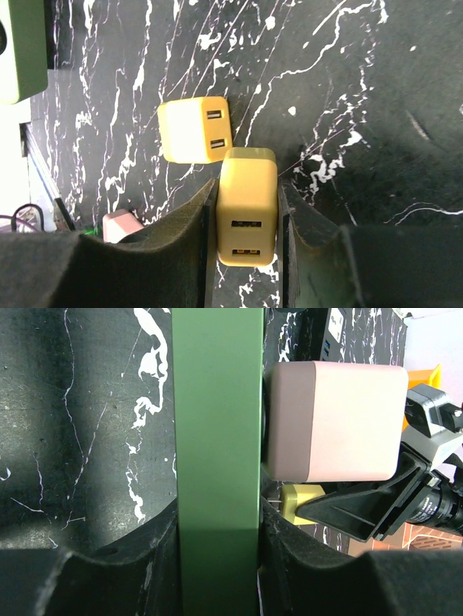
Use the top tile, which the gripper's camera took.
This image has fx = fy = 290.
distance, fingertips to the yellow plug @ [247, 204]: 3.2 cm.
